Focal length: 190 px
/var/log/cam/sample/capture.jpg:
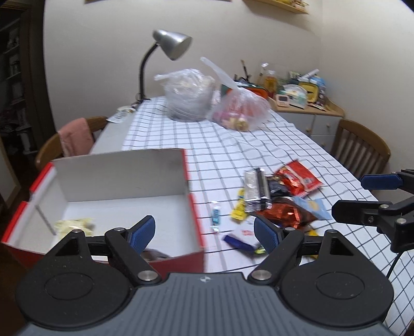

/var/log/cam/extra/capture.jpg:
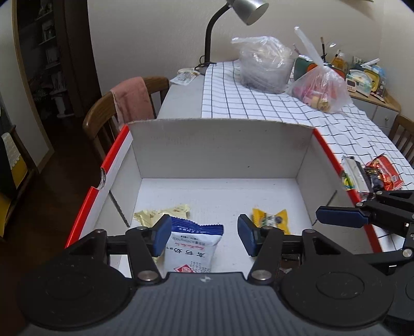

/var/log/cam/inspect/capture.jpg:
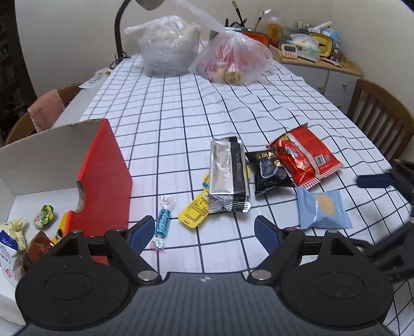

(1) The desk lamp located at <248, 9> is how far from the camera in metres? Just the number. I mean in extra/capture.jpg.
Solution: 0.507
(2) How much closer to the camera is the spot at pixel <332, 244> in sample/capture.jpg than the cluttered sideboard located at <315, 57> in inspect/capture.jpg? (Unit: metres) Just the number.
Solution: 0.601
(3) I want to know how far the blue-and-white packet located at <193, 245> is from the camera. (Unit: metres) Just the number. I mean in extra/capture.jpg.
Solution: 0.192
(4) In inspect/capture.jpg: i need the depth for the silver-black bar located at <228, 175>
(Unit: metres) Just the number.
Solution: 0.227
